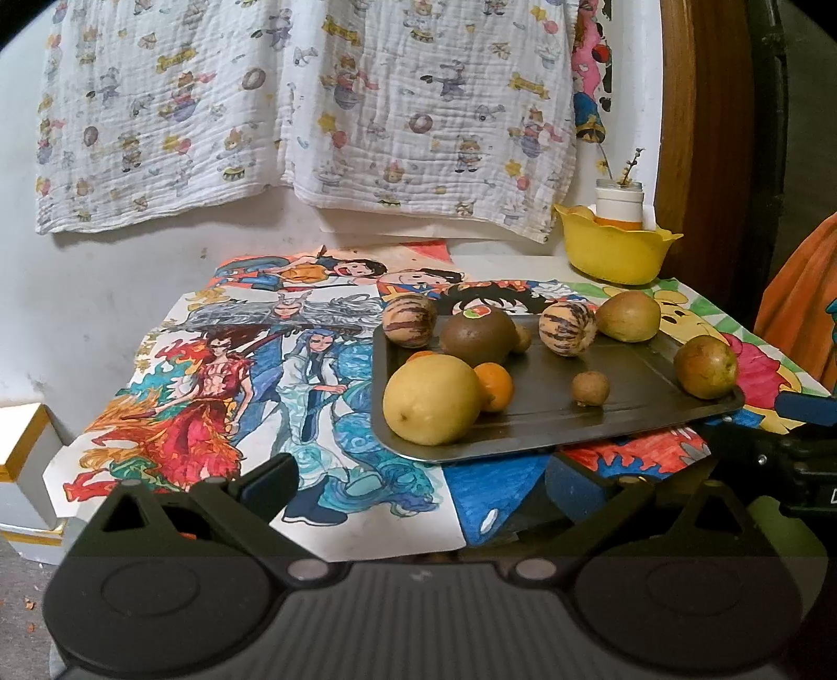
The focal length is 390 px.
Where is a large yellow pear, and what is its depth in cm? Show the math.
Position in the image: (431, 398)
Opposite edges: (384, 390), (480, 410)
Span in pixels = sqrt((480 - 384)^2 + (410 - 390)^2) = 98 px
Actual span ≈ 5.6 cm
Distance = focal length * actual span / span in pixels = 390 * 5.6 / 98 = 22.3 cm
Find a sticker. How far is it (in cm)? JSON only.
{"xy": [477, 312], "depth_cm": 30.4}
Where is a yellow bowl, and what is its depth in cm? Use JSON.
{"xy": [615, 245], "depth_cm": 49.8}
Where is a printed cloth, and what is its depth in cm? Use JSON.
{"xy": [293, 105], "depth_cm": 42.8}
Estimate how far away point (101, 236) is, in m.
0.476
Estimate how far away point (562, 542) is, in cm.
6.3
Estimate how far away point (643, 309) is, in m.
0.346
